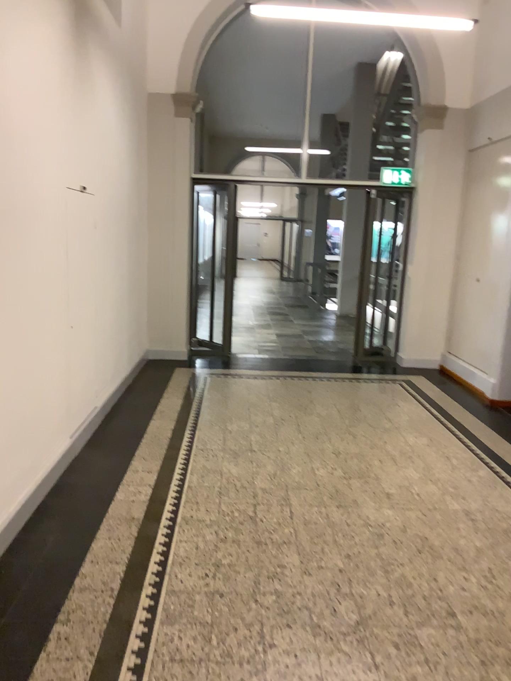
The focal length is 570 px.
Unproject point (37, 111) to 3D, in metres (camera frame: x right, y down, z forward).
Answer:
(-1.06, -1.08, 2.77)

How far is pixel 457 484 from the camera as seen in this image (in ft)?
11.8

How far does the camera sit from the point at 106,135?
4262mm

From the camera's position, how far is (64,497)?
3.15 metres

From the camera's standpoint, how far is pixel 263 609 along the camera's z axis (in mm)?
2322

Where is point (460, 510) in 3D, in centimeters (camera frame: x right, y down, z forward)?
(118, 102, 325)

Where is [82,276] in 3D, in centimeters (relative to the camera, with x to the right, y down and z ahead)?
(-114, -37, 375)

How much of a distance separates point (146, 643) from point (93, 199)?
2.87 meters

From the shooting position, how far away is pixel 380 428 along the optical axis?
4.60 metres

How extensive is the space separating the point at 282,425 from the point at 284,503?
4.31ft

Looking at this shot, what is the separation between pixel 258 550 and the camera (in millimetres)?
2754

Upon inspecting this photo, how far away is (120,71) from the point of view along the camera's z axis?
15.6 ft

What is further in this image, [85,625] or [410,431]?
[410,431]

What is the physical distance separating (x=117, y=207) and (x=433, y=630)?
3.87 m

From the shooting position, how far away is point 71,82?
3330 mm

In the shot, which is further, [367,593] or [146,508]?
[146,508]

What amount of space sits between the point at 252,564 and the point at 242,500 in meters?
0.64

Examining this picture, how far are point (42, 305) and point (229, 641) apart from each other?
1.87 m

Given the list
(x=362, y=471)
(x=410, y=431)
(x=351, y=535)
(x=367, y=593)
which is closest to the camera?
(x=367, y=593)

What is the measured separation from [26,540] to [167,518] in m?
0.70

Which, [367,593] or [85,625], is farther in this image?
[367,593]

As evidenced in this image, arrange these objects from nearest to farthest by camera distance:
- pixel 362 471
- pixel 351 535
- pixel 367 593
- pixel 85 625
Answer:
pixel 85 625
pixel 367 593
pixel 351 535
pixel 362 471

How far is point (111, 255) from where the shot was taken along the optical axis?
15.2 ft
